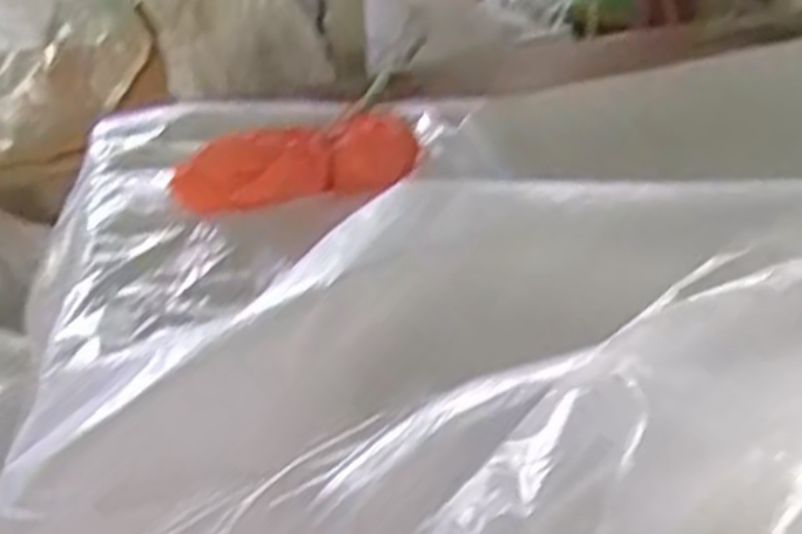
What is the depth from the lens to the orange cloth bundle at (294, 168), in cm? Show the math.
Edges: (169, 189), (419, 143)
True span parallel to the image plane ≈ 27.3 cm
Apparent span = √((419 − 169)² + (189 − 143)²) = 254 px
Focal length ≈ 1000 px
Depth = focal length × true span ÷ apparent span = 1000 × 27.3 ÷ 254 = 107.5 cm
